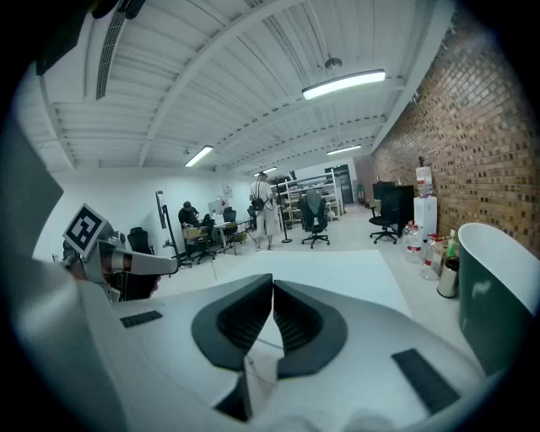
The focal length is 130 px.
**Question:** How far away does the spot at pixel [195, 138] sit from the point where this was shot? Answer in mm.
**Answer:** Approx. 2435 mm.

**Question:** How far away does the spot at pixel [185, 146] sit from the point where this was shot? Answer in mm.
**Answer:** Approx. 2576 mm.

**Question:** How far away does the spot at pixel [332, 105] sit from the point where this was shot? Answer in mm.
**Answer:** Approx. 2010 mm.

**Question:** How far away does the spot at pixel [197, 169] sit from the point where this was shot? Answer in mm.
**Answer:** Approx. 3814 mm.

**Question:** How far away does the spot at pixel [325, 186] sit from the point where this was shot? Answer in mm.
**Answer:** Approx. 4573 mm.

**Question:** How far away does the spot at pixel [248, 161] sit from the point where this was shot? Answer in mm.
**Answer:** Approx. 4420 mm.

